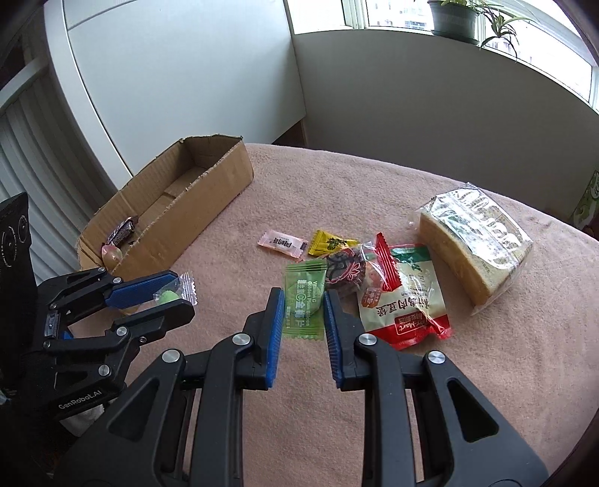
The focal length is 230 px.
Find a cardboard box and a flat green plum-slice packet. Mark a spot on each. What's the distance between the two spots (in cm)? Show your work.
Cardboard box: at (210, 198), depth ≈ 25.5 cm
Flat green plum-slice packet: at (304, 318), depth ≈ 12.1 cm
Offset in the image plane ≈ 14.0 cm
Depth offset = 25.5 - 12.1 = 13.4 cm
Total distance = √(offset in the image plane² + depth offset²) = √(14.0² + 13.4²) = 19.4 cm
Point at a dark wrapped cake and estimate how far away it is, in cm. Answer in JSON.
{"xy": [343, 271], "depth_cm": 16.9}
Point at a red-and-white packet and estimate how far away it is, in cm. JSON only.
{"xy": [404, 299], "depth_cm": 16.0}
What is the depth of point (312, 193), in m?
0.28
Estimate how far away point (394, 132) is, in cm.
65.0
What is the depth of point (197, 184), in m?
0.23
